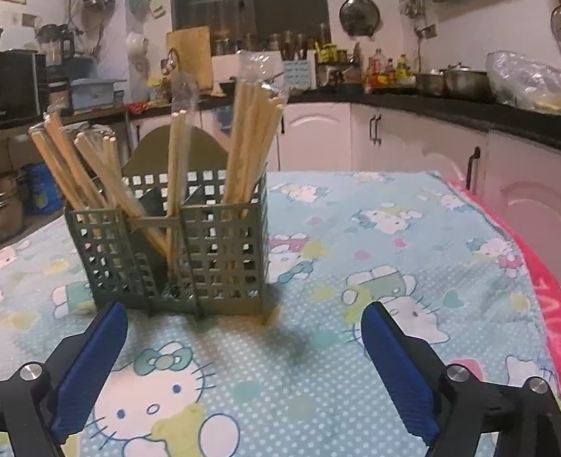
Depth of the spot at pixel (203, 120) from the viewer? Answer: The spot at pixel (203, 120) sits about 1.644 metres away.
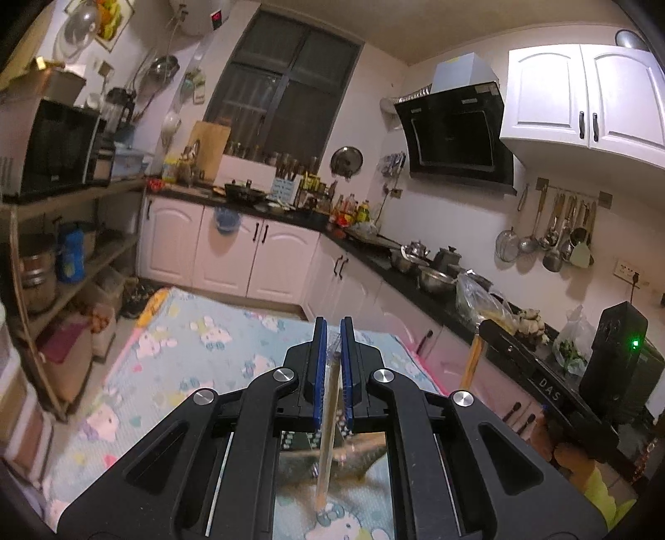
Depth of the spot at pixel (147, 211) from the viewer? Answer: The spot at pixel (147, 211) sits about 1.295 metres away.
